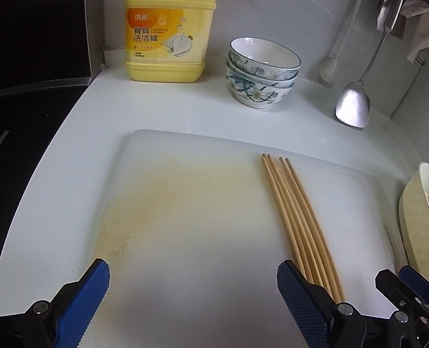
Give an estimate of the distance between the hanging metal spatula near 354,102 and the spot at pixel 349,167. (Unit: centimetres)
about 16.3 cm
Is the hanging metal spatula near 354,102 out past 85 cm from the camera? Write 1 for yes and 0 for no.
0
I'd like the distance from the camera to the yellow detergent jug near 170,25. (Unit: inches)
about 11.1 in
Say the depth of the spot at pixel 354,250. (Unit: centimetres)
about 21.1 cm
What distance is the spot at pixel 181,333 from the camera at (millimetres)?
about 133 mm
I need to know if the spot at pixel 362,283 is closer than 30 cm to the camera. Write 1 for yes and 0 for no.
1
